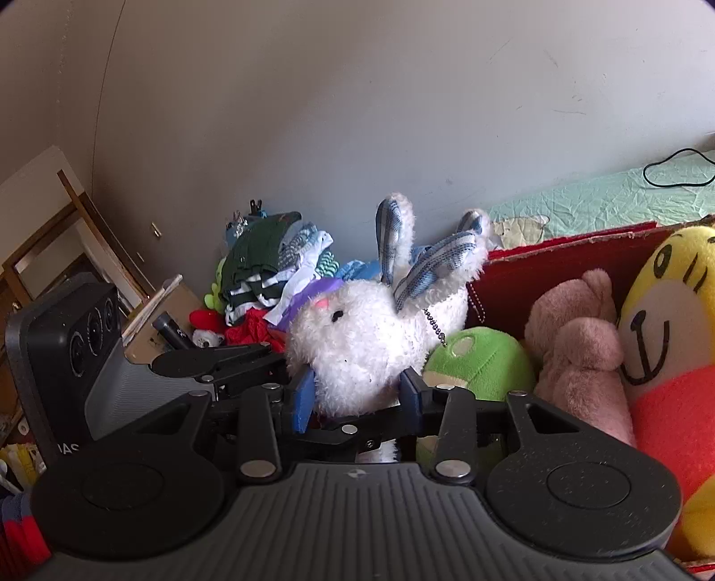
farther one between point (284, 170) and point (256, 382) ... Point (284, 170)
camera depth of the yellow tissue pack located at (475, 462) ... Not in this picture
depth reading for the green plush located at (483, 362) ... 165mm
measured depth of the white plush rabbit ... 133mm
deeper object, point (119, 203) vs point (607, 167) ... Point (119, 203)
pink plush bear position in the image ... (577, 353)
